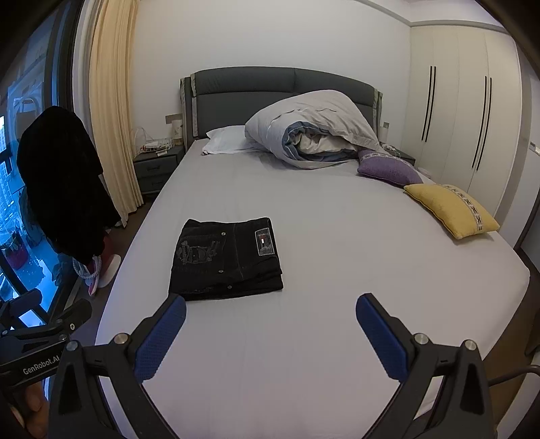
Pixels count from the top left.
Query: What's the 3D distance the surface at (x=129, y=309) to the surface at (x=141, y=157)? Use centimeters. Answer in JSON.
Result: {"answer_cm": 182.0}
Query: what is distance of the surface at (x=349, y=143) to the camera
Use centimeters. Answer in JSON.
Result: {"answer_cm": 125.2}
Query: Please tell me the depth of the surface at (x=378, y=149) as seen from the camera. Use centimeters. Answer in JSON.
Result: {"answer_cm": 134.3}
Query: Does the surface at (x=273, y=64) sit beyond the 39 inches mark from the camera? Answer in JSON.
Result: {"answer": true}
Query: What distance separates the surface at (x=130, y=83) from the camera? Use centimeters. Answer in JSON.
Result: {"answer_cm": 143.0}
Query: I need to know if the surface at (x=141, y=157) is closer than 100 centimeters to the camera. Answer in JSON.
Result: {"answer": false}
